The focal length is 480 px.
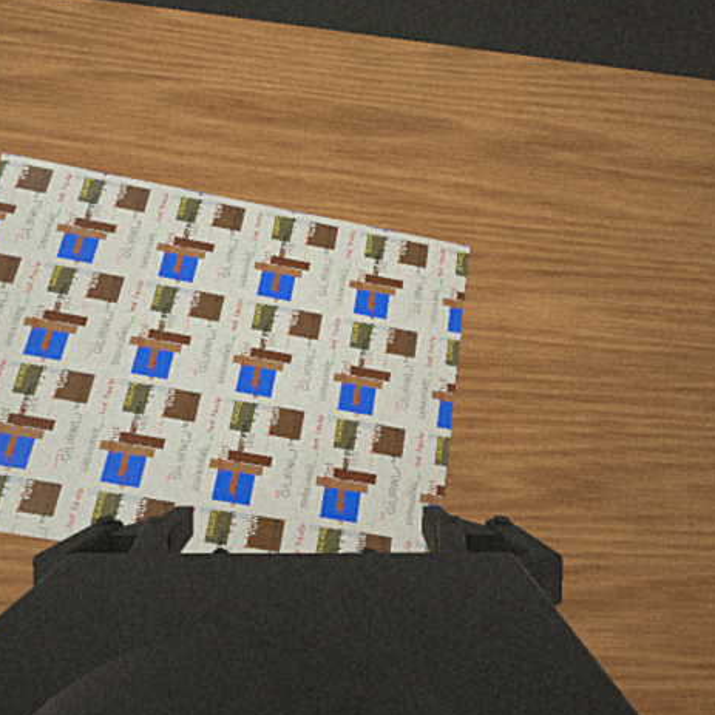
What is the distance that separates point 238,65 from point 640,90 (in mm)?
296

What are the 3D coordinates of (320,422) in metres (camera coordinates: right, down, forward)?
(-0.021, 0.037, 0.277)

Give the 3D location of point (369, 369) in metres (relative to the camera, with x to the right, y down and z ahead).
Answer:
(0.007, 0.007, 0.288)

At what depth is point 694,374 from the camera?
1.039 ft

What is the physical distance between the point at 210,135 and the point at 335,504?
9.59 inches

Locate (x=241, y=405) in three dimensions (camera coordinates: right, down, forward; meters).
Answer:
(-0.066, 0.027, 0.273)

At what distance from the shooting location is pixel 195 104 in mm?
309

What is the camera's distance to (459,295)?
1.003 ft

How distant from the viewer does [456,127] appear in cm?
33.3

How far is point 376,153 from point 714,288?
0.808 ft

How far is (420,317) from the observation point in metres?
0.299

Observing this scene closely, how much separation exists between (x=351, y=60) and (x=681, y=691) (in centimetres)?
43.4

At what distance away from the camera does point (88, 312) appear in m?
0.271

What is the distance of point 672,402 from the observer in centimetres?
31.1

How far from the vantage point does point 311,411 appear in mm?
278

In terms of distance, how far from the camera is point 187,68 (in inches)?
12.35

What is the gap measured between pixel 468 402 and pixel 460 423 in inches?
0.55
